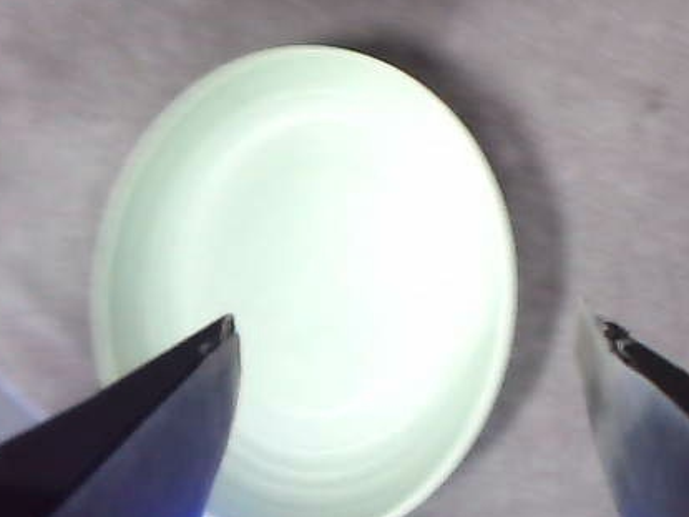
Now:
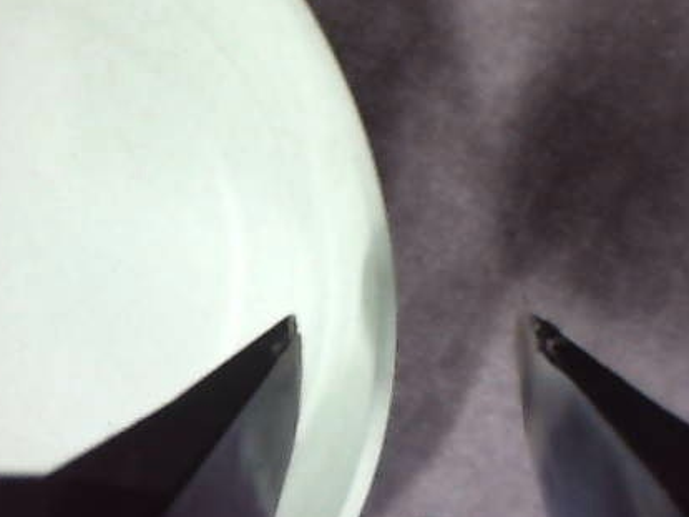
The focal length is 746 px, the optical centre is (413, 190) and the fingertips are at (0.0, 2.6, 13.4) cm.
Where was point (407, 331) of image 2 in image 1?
[520, 315]
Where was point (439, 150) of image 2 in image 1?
[532, 216]
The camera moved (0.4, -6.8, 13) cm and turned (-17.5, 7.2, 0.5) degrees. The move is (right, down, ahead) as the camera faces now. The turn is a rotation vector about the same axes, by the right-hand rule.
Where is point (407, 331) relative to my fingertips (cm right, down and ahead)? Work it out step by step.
Same point in image 1: (520, 315)
Lens distortion: small
With the camera's turn undone = (520, 315) rotated by (17.5, -7.2, -0.5) degrees = (425, 84)
Parallax in y = 84 - 331 = -247 px
Pixels from centre = 84 - 190 = -106 px
Depth = (focal length * move down - pixels from centre * move ahead) / parallax = (746 * (-6.8) - (-106) * 13) / (-247) = (-5072.8 - (-1378)) / (-247) = -3694.8 / (-247) = 15.0 cm
Right of the camera = (x - centre x) * depth / focal length = (407 - 413) * 15.0 / 746 = -0.1 cm
Down from the camera = (y - centre y) * depth / focal length = (331 - 190) * 15.0 / 746 = 2.8 cm
From the fingertips = (right, down, depth) - fingertips = (-0.1, 2.8, 15.0) - (0.0, 2.6, 13.4) = (-0.1, 0.2, 1.6) cm
Would the fingertips close on that exact spot? maybe
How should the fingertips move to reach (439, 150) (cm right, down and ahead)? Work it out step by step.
Same point in image 1: (532, 216)
Lens distortion: small
With the camera's turn undone = (532, 216) rotated by (17.5, -7.2, -0.5) degrees = (438, -17)
Parallax in y = -17 - 150 = -167 px
Pixels from centre = -17 - 190 = -207 px
Depth = (focal length * move down - pixels from centre * move ahead) / parallax = (746 * (-6.8) - (-207) * 13) / (-167) = (-5072.8 - (-2691)) / (-167) = -2381.8 / (-167) = 14.3 cm
Right of the camera = (x - centre x) * depth / focal length = (439 - 413) * 14.3 / 746 = 0.5 cm
Down from the camera = (y - centre y) * depth / focal length = (150 - 190) * 14.3 / 746 = -0.8 cm
From the fingertips = (right, down, depth) - fingertips = (0.5, -0.8, 14.3) - (0.0, 2.6, 13.4) = (0.5, -3.4, 0.9) cm
Would the fingertips close on that exact spot? no
